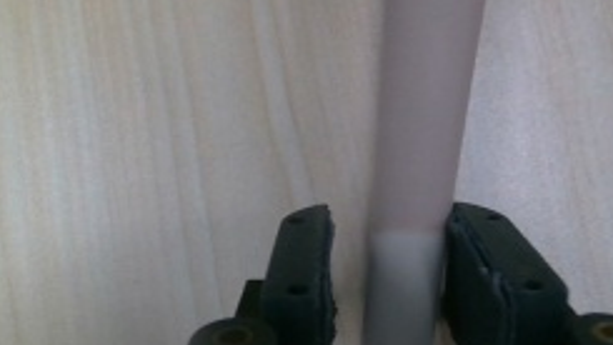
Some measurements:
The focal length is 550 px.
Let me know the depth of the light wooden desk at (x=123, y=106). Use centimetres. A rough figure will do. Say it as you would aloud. Thirteen centimetres
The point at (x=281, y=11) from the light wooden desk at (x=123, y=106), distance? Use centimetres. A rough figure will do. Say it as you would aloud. Four centimetres
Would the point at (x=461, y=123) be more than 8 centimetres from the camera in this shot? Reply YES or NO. YES
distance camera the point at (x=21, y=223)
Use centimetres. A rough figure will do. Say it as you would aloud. Thirteen centimetres
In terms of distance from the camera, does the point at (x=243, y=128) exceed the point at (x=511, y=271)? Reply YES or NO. YES
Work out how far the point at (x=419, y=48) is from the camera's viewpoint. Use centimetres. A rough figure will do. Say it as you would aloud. Eleven centimetres
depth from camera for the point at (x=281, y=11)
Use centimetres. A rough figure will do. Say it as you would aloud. Thirteen centimetres
